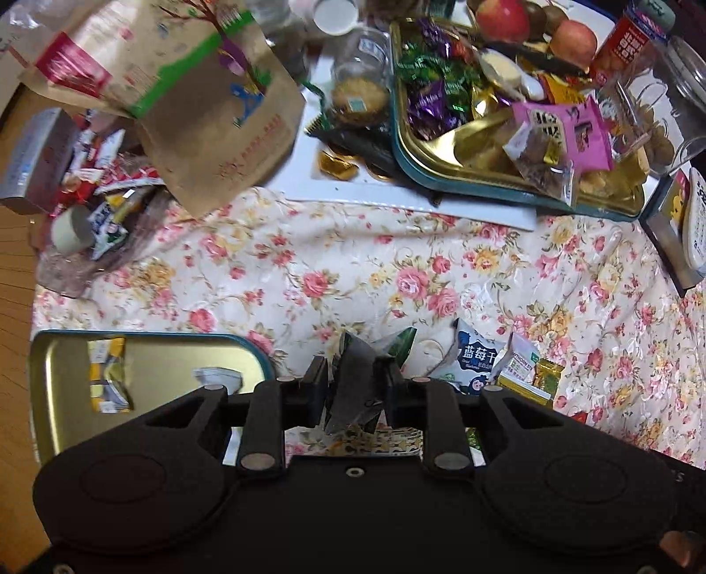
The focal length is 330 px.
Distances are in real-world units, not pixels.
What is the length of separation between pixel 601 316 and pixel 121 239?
0.465 meters

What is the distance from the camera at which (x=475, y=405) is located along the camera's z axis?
9.3 centimetres

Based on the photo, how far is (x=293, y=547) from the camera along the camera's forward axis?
0.128ft

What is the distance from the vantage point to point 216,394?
8.9 cm

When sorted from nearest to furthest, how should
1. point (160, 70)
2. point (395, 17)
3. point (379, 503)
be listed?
point (379, 503), point (160, 70), point (395, 17)

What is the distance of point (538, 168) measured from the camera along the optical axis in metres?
0.211

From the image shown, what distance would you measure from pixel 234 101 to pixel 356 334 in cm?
21.2

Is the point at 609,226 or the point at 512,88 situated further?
the point at 609,226

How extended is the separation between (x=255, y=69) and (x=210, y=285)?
191 millimetres

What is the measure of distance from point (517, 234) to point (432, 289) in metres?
0.095

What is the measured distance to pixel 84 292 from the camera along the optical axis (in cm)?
24.9

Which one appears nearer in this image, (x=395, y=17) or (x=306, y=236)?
(x=306, y=236)

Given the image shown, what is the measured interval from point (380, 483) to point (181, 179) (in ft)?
0.877

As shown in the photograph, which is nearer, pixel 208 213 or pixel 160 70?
pixel 160 70

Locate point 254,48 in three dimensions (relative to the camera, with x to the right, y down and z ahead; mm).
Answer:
(-87, -203, 216)

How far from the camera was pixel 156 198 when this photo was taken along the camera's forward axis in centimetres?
25.3

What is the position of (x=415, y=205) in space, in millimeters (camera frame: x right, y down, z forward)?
(49, -68, 262)

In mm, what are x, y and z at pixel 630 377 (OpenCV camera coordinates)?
(290, 95, 248)

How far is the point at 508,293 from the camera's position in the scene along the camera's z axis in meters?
0.267

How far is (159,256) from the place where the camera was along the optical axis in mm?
249

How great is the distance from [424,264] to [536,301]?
10.9cm

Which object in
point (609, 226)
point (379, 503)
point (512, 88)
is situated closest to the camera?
point (379, 503)

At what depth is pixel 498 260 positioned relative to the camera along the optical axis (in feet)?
0.893
